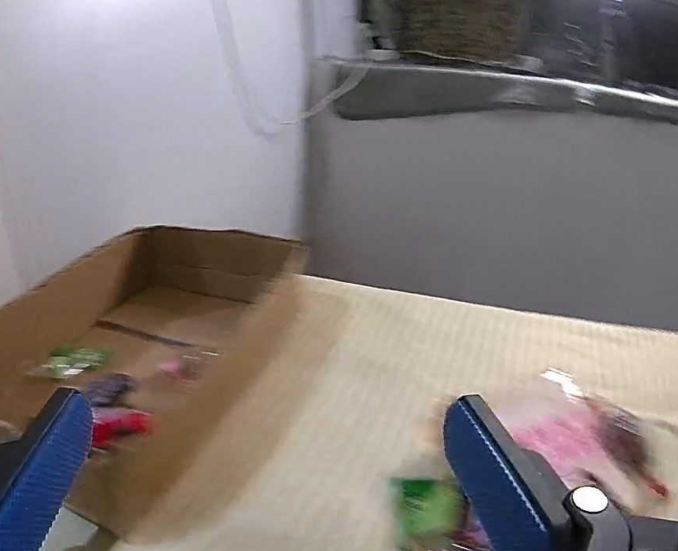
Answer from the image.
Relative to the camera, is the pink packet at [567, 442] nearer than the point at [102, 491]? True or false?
false
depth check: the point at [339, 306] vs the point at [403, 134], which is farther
the point at [403, 134]
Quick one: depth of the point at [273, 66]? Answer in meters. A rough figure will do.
0.69 m
